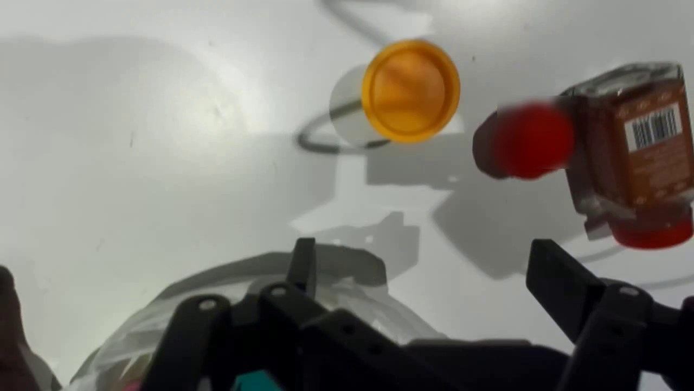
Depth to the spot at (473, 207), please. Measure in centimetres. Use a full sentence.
The spot at (473, 207) is at a depth of 28.4 centimetres.
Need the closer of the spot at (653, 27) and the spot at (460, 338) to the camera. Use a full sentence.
Of the spot at (653, 27) and the spot at (460, 338), the lower depth value goes to the spot at (653, 27).
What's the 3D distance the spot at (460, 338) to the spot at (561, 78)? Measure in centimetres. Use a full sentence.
Taking depth into account, the spot at (460, 338) and the spot at (561, 78) are 20.4 centimetres apart.
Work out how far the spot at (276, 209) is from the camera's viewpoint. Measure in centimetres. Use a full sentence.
The estimated depth of the spot at (276, 209) from the camera is 28.3 centimetres.
